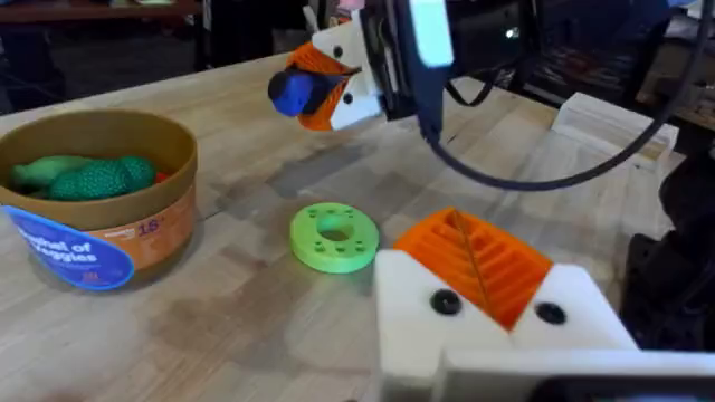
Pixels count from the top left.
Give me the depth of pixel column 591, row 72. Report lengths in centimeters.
About 162.1 centimeters
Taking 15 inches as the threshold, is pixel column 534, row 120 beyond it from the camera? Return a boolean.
True
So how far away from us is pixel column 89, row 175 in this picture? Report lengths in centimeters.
About 28.3 centimeters
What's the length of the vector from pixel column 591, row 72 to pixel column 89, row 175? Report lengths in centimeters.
About 182.4 centimeters
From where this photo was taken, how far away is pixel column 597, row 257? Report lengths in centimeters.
About 47.7 centimeters
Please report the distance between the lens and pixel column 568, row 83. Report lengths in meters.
About 1.672 meters
